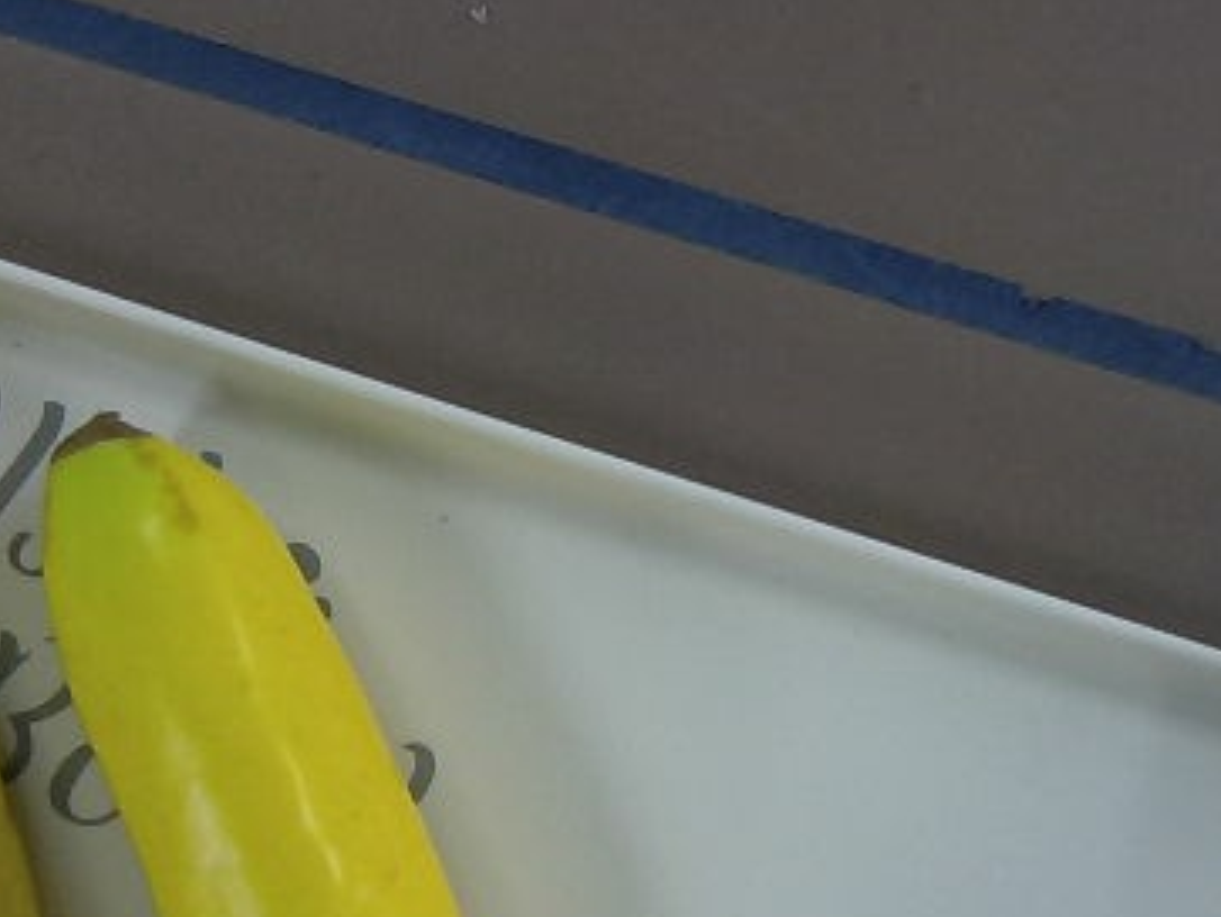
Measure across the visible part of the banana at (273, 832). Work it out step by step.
Actual size ≈ 3.9 cm
Endpoints: (146, 869), (405, 795)
Size in the image = √((405 − 146)² + (869 − 795)²) = 269 px
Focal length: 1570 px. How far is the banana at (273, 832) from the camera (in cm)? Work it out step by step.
Depth = focal length × actual size / size in the image = 1570 × 3.9 / 269 = 22.8 cm
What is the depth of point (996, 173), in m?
0.278
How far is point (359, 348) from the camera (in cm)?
27.4
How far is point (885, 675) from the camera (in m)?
0.265
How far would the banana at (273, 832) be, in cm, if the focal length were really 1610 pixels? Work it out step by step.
Depth = focal length × actual size / size in the image = 1610 × 3.9 / 269 = 23.3 cm
